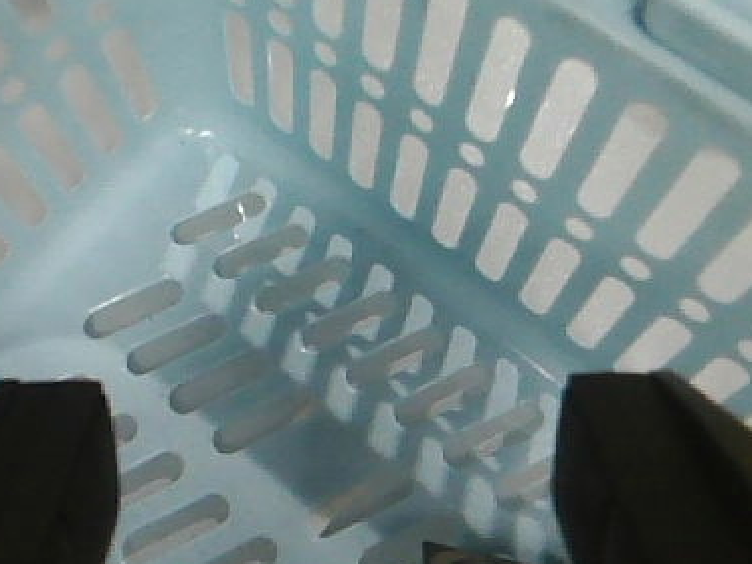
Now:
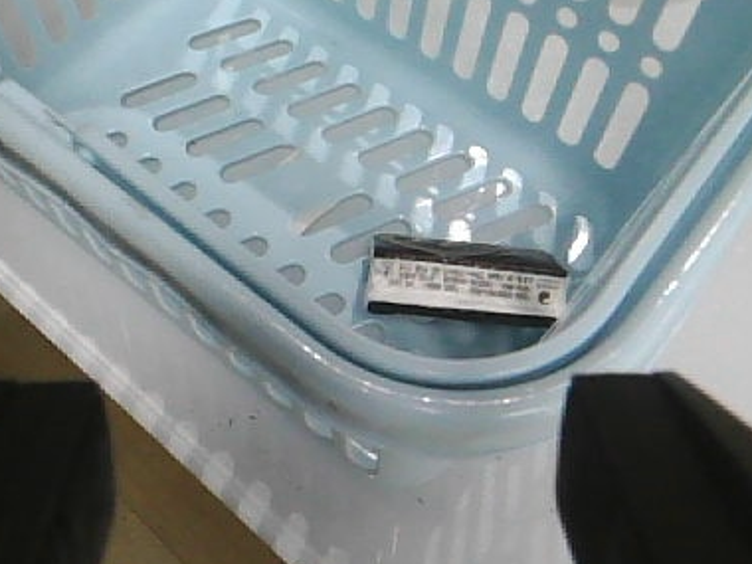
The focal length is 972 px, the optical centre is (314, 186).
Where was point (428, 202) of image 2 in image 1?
[486, 482]
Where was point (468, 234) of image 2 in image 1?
[539, 536]
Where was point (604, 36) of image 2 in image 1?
[748, 346]
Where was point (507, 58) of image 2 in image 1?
[599, 314]
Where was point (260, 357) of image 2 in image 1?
out of view
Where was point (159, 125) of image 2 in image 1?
[134, 364]
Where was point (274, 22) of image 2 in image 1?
[281, 199]
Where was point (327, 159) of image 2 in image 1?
[353, 414]
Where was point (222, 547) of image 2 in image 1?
out of view
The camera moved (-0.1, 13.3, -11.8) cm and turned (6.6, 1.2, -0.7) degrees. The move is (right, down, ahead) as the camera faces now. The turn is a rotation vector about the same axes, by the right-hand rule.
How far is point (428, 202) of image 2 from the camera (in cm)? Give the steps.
Same point in image 1: (486, 482)
Lens distortion: small
With the camera's turn undone = (486, 482) rotated by (-6.6, -1.2, 0.7) degrees = (468, 610)
Parallax in y = 610 − 202 = 408 px
Pixels from centre = 610 − 186 = 424 px
Depth = (focal length × move down − pixels from centre × move ahead) / parallax = (972 × 13.3 − 424 × (-11.8)) / 408 = (12927.6 − (-5003.2)) / 408 = 17930.8 / 408 = 43.9 cm
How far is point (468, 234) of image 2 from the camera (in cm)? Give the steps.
Same point in image 1: (539, 536)
Lens distortion: small
With the camera's turn undone = (539, 536) rotated by (-6.6, -1.2, 0.7) degrees = (523, 669)
Parallax in y = 669 − 234 = 435 px
Pixels from centre = 669 − 186 = 483 px
Depth = (focal length × move down − pixels from centre × move ahead) / parallax = (972 × 13.3 − 483 × (-11.8)) / 435 = (12927.6 − (-5699.4)) / 435 = 18627 / 435 = 42.8 cm
